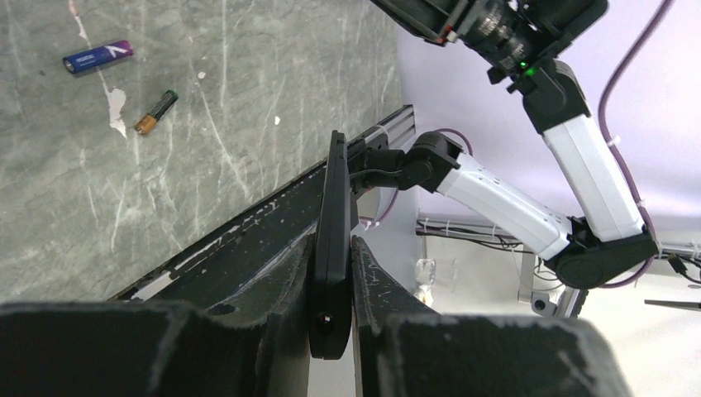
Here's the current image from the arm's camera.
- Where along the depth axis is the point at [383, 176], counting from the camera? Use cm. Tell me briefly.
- The camera depth at the point at [383, 176] is 56.6 cm.
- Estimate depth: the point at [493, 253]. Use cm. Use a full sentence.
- The picture puts the point at [493, 253] at a depth of 88.9 cm.
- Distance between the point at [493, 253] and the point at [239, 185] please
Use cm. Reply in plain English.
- Straight-line distance, the point at [493, 253] to the point at [239, 185]: 72.4 cm.
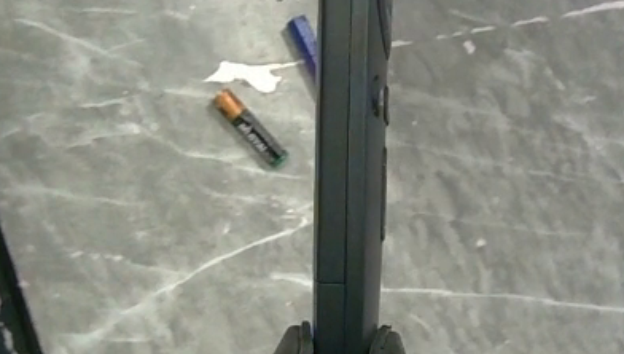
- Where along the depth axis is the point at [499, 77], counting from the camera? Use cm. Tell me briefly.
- The camera depth at the point at [499, 77] is 39.9 cm.
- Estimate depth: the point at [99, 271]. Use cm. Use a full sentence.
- The picture puts the point at [99, 271] at a depth of 30.3 cm.
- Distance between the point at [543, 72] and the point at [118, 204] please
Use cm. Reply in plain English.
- Straight-line distance, the point at [543, 72] to the point at [118, 204]: 25.6 cm.
